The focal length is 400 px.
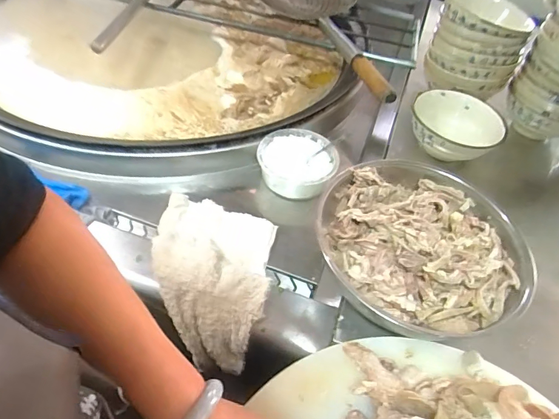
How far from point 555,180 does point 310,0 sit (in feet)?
1.78

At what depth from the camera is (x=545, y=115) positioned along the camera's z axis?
1.885 feet

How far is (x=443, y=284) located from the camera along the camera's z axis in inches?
18.23

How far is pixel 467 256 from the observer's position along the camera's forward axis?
1.551 feet

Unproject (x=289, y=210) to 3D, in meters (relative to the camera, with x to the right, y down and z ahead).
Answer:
(0.017, 0.002, 0.692)

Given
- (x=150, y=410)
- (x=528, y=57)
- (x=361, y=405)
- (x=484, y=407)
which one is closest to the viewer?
(x=150, y=410)

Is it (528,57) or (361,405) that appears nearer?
(361,405)

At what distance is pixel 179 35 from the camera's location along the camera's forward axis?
0.90 metres

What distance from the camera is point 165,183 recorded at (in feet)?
2.36

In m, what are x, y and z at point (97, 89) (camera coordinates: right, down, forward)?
(-0.365, -0.241, 0.804)

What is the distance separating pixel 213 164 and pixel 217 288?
0.28 meters

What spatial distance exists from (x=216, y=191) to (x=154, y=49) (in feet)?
1.27

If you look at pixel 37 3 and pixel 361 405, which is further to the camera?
pixel 37 3

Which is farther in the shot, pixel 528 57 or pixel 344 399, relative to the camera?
pixel 528 57

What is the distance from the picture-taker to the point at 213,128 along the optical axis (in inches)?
30.24

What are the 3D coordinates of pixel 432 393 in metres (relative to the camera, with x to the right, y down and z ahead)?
(0.149, 0.179, 0.391)

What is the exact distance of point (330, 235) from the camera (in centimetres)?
53.1

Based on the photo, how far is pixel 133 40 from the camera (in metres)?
0.86

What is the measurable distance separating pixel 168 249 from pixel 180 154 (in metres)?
0.20

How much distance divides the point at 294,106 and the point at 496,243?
1.493 ft

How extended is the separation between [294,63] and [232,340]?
585mm

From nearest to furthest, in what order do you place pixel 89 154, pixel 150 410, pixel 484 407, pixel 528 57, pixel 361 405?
1. pixel 150 410
2. pixel 484 407
3. pixel 361 405
4. pixel 528 57
5. pixel 89 154

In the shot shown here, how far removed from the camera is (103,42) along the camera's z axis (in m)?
0.72
